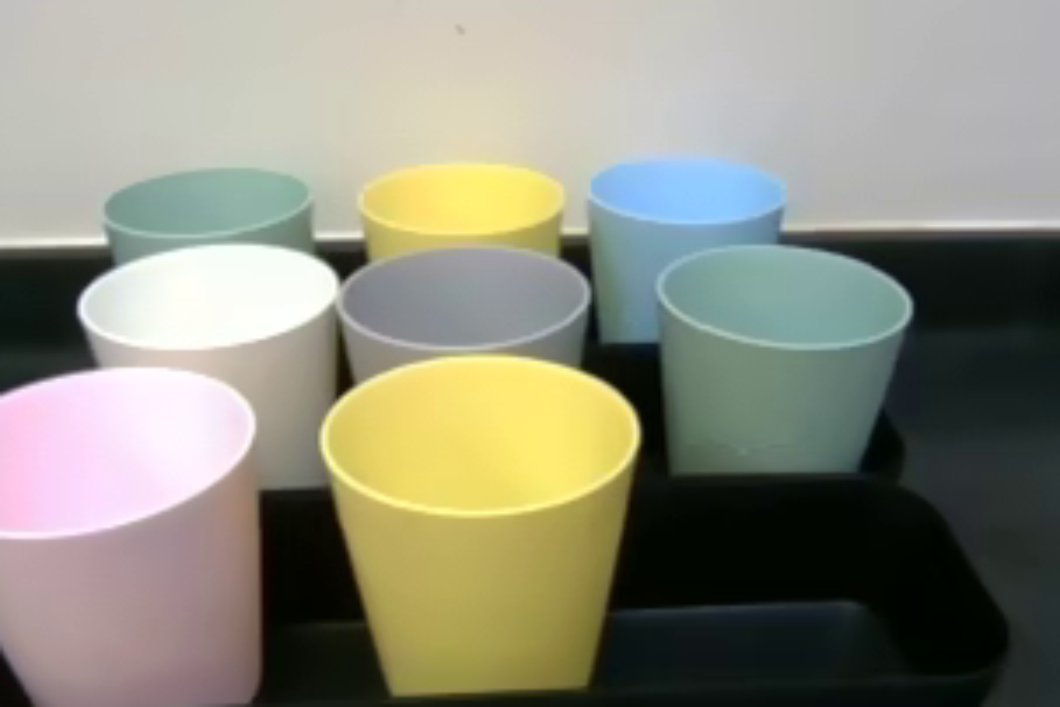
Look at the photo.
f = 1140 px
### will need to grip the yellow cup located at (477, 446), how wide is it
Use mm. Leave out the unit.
64

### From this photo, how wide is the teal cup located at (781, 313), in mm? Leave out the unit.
65

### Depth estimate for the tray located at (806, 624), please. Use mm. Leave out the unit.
337

